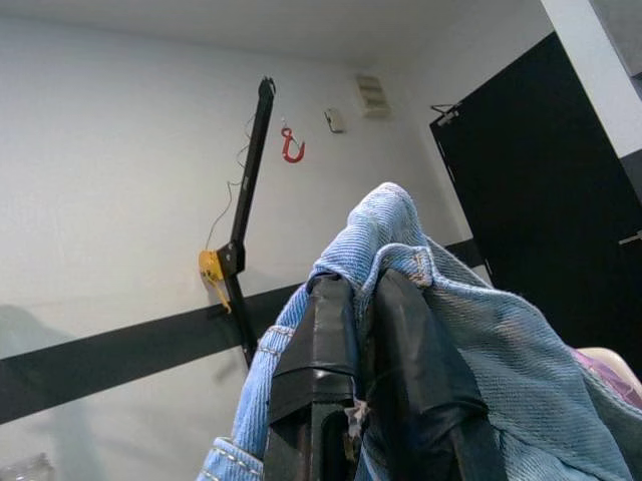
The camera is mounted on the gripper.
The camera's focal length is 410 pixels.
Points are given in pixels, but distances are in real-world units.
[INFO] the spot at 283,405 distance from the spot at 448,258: 0.076 metres
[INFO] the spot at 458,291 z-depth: 0.100 metres
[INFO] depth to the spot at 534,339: 0.111 metres
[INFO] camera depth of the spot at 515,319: 0.113 metres
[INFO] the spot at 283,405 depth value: 0.068 metres
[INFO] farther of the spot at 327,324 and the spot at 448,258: the spot at 448,258
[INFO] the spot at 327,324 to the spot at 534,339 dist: 0.069 metres
